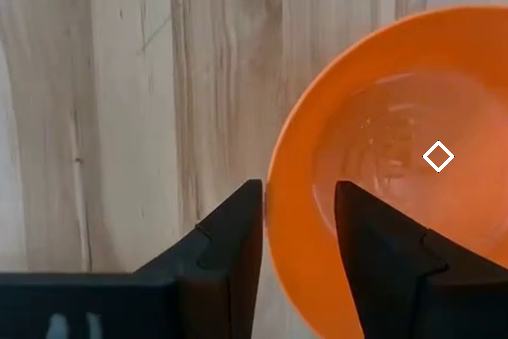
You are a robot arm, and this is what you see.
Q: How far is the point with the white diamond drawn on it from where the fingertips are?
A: about 6.9 centimeters
